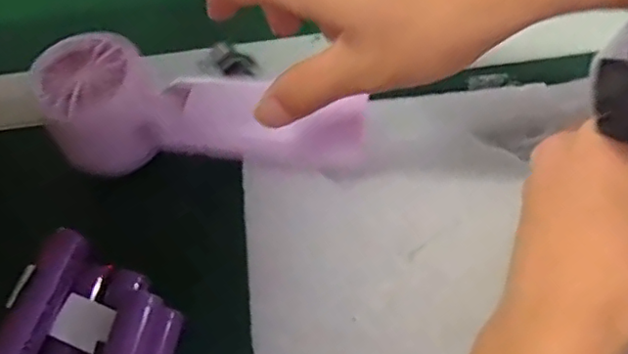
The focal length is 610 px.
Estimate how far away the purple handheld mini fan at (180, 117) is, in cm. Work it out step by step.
Edge pixels: (39, 103), (367, 103)
Actual size ≈ 16.4 cm
Apparent size = 367 - 39 = 328 px
Distance = focal length · actual size / apparent size = 610 · 16.4 / 328 = 30.5 cm
